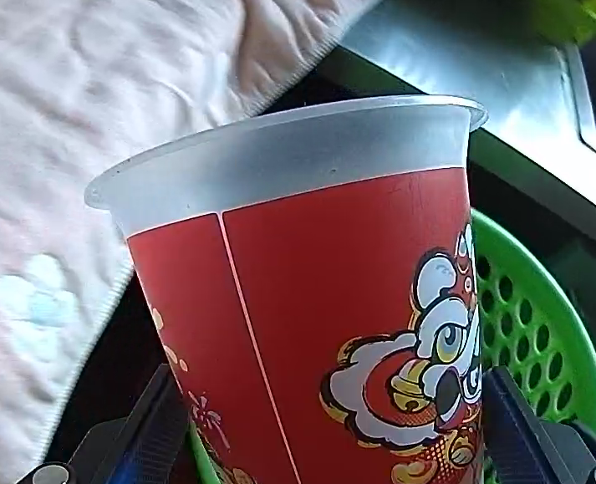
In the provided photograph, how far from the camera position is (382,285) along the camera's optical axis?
0.080m

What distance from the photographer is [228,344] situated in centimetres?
8.3

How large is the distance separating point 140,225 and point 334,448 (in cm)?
5.1

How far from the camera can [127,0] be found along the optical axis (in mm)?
262

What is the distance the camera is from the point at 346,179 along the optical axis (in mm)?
76

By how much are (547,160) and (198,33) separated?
0.263 metres

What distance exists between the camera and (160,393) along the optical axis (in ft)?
0.331

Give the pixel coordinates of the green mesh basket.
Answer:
[540, 337]

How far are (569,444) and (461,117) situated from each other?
65 millimetres

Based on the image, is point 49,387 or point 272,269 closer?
point 272,269

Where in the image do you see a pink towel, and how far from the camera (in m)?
(38, 19), 0.233 m

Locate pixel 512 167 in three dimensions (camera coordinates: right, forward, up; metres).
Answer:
(0.157, 0.354, 0.055)

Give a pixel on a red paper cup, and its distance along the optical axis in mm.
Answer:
[331, 337], 80 mm

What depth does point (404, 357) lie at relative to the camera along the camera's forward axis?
82 mm

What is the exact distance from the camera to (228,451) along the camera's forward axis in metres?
0.092

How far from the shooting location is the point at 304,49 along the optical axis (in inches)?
12.39

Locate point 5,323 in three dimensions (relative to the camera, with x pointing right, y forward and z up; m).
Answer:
(-0.108, 0.166, -0.029)

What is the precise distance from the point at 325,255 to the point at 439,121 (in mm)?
30

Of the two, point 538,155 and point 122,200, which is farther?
point 538,155

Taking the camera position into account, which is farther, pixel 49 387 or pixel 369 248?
pixel 49 387
